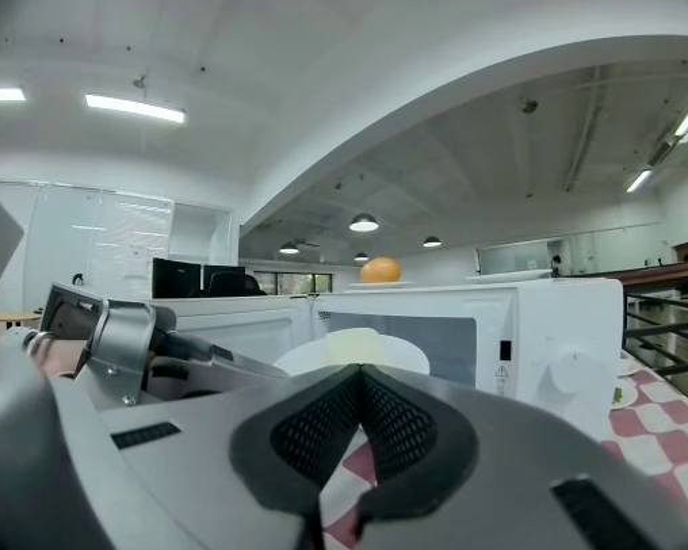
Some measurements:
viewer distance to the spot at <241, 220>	3.189 m
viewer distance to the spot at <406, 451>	0.065 m
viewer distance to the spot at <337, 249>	6.274 m
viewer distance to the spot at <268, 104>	2.153 m
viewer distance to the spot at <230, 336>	0.289 m
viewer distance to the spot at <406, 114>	1.086 m
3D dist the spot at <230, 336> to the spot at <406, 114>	1.505 m
